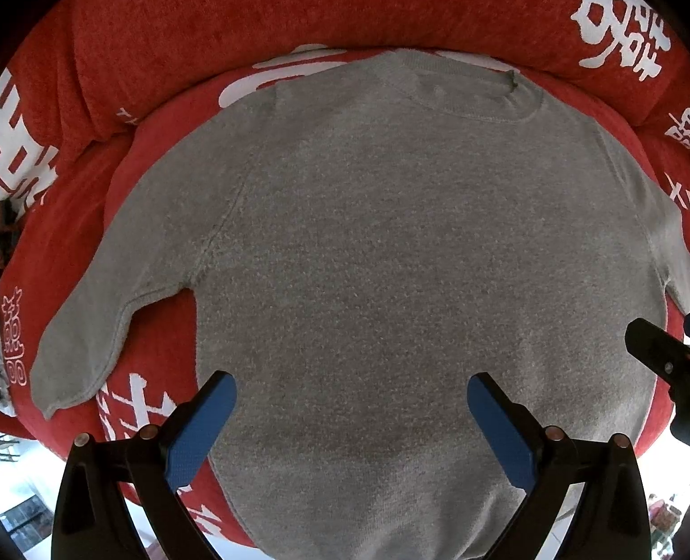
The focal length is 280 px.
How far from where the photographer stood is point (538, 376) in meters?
0.132

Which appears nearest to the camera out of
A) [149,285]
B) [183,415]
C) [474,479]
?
[183,415]

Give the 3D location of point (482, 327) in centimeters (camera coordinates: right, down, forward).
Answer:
(7.9, 2.7, 14.3)

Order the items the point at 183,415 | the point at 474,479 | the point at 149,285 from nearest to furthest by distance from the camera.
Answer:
the point at 183,415
the point at 474,479
the point at 149,285

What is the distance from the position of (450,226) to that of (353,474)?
0.519 feet

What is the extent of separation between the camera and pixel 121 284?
0.540 feet

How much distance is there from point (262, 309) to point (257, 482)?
11.5 centimetres

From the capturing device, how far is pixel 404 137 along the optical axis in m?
0.162

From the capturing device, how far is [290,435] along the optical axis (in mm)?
141

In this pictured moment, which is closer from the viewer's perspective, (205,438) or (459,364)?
(205,438)

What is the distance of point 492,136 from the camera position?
0.158 meters

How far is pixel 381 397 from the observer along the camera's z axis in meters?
0.142

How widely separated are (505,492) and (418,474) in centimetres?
6.9

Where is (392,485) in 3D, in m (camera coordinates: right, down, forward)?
(0.028, 0.122, 0.129)

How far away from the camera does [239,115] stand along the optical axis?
17.3 cm

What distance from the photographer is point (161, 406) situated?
6.39 inches

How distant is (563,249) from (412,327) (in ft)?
0.402

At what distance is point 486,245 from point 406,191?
0.191 feet

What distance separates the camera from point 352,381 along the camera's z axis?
14.6 cm

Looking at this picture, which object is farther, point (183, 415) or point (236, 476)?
point (236, 476)

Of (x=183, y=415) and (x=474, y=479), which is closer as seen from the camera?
(x=183, y=415)

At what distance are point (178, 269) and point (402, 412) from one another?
6.64 inches

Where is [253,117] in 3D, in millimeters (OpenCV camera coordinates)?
(-68, -123, 173)
